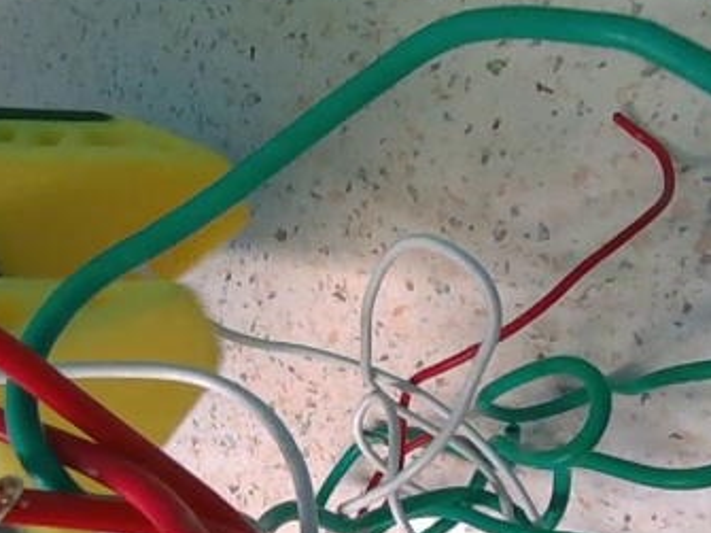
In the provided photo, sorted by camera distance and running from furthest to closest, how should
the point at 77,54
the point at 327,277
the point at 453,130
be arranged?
the point at 77,54 > the point at 327,277 > the point at 453,130

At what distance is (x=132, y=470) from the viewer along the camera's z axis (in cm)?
6.7

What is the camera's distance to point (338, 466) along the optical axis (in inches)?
8.09

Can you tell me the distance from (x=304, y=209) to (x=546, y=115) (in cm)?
6.7

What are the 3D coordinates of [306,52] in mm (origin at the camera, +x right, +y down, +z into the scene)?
(-12, -53, 208)

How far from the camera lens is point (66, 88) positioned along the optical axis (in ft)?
0.894

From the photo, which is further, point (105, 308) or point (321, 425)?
point (321, 425)

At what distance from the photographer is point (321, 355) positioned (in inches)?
8.16

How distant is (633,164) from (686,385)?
4.2 cm

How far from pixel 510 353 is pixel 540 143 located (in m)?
0.044

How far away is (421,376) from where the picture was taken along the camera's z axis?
191mm

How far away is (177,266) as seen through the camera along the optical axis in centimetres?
17.2

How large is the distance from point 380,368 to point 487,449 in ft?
0.131

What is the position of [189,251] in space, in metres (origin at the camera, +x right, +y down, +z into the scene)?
(-0.034, -0.003, 0.168)

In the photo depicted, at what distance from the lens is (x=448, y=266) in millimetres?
186

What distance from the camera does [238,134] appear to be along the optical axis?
0.736ft

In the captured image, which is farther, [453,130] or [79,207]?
[453,130]

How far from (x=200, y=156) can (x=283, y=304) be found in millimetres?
64

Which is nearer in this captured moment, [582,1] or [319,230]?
[582,1]

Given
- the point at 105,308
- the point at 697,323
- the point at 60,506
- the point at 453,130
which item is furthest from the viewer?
the point at 453,130

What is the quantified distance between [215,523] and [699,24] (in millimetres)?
127

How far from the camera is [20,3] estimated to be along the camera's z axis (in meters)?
0.287

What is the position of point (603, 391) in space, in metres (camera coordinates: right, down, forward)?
(0.047, 0.024, 0.160)
